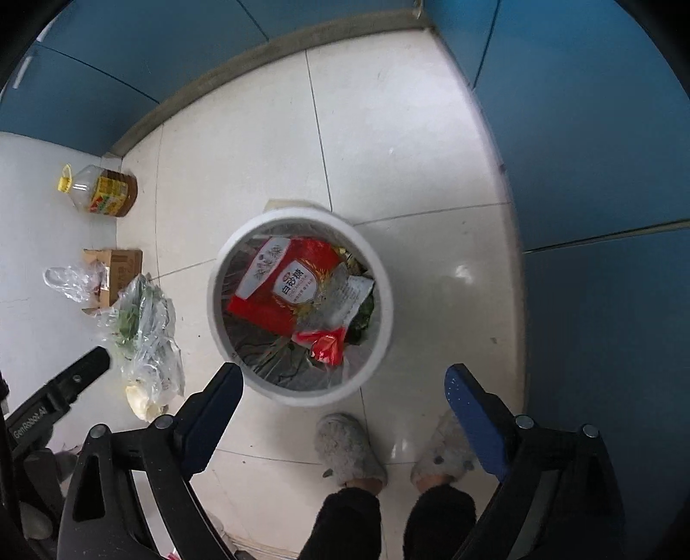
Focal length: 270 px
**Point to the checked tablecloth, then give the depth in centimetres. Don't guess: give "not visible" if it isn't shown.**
not visible

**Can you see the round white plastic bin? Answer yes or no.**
Yes.

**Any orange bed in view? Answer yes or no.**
No.

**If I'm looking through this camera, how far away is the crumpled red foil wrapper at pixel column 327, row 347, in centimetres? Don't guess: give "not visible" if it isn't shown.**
37.9 cm.

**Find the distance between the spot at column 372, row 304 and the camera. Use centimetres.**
40.3 cm.

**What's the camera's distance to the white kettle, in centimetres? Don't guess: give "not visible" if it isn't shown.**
not visible

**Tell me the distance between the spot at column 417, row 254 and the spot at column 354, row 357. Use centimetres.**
27.3 cm.

